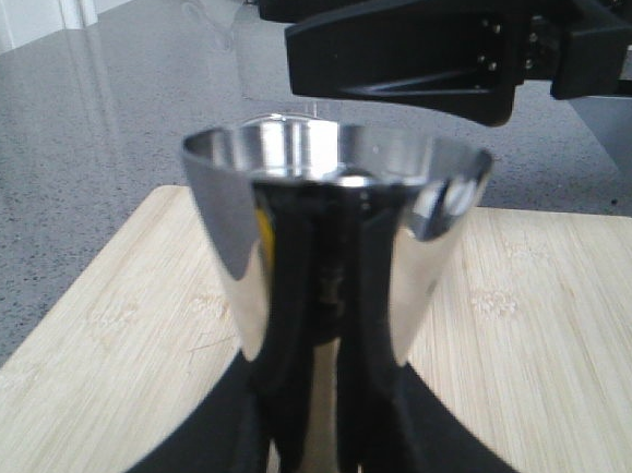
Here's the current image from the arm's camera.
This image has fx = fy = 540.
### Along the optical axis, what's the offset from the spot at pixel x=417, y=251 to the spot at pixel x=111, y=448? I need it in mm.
Roughly 103 millimetres farther from the camera.

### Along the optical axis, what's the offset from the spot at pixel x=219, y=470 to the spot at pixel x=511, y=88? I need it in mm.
Roughly 105 millimetres farther from the camera.

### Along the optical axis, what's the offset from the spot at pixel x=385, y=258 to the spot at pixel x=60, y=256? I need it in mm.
Roughly 230 millimetres farther from the camera.

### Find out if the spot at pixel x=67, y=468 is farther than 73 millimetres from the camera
Yes

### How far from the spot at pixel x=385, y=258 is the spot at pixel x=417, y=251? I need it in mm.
12 millimetres or so.

